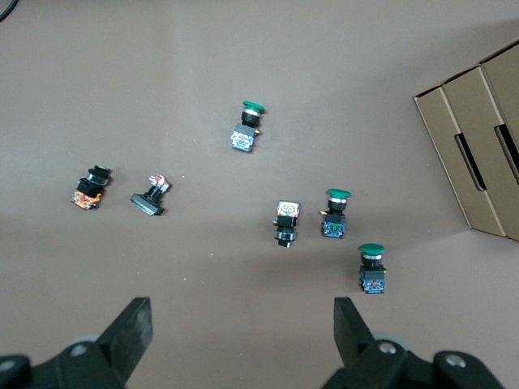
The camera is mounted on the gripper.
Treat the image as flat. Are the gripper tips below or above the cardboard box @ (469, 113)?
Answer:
below
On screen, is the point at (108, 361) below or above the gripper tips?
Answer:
below
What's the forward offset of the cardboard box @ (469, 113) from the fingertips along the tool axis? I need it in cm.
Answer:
24.7
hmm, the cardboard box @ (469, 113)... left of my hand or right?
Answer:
right
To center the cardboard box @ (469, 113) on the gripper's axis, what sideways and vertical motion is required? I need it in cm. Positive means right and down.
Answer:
[27.7, -13.7]
